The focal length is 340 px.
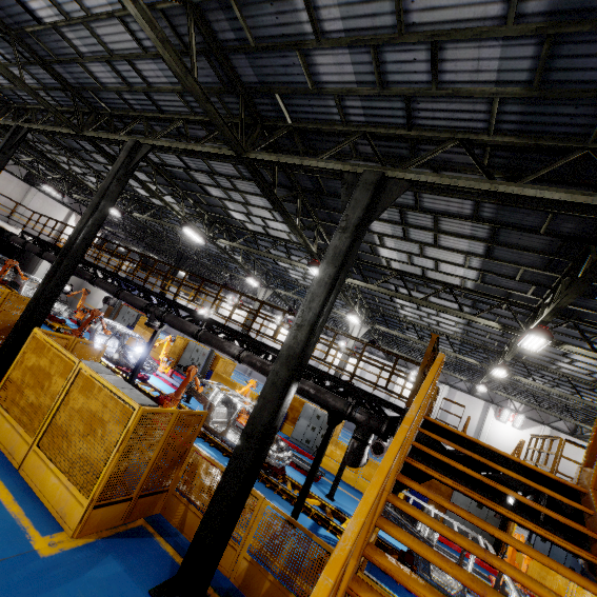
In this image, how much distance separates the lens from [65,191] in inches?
990

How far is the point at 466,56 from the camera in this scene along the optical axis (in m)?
4.99

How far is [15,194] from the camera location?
2852cm

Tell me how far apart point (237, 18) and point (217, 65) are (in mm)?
1495

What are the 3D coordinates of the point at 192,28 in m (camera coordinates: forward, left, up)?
(6.13, 1.99, 5.02)

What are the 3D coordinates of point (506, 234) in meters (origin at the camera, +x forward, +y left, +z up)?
(8.62, -5.23, 1.62)

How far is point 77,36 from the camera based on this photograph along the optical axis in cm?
840

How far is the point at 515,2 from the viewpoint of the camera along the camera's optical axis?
162 inches

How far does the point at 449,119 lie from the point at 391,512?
990 cm

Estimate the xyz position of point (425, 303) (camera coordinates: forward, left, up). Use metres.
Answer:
(12.99, -4.83, -0.19)

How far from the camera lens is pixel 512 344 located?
51.1ft

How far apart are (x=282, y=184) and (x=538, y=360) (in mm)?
15392

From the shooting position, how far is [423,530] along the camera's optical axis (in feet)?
30.7

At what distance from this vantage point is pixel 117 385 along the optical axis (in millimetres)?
6506

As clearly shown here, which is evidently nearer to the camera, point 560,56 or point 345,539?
point 345,539

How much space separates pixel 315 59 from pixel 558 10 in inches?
142

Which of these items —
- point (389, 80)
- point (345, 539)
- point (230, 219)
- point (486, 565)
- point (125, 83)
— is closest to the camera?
point (345, 539)

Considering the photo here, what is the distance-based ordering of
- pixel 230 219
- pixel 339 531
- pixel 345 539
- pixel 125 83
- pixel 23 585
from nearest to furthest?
pixel 345 539 → pixel 23 585 → pixel 125 83 → pixel 339 531 → pixel 230 219

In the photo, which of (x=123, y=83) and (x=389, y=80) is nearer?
(x=389, y=80)

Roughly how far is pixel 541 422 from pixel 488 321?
2379cm

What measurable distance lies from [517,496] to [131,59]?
1169cm

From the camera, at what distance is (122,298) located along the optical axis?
14.1 metres

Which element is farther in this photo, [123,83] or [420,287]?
[420,287]
